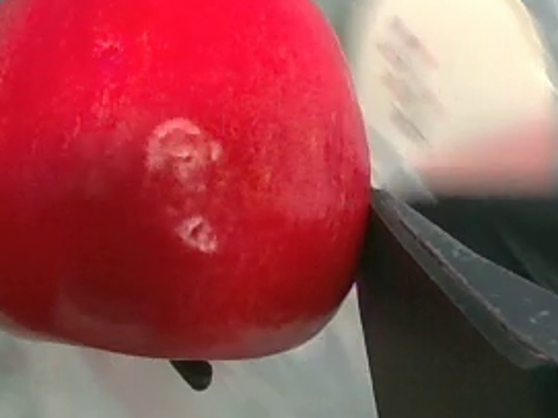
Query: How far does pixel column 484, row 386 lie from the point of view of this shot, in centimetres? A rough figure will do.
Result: Depth: 9 cm.
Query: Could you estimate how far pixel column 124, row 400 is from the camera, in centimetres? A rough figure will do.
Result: 45 cm, roughly.
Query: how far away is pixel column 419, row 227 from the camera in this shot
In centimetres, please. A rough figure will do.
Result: That's 13 cm.
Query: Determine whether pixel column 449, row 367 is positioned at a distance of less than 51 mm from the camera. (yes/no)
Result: No
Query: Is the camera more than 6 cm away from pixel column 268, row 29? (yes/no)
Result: Yes
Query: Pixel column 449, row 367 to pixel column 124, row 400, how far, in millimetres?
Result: approx 376 mm
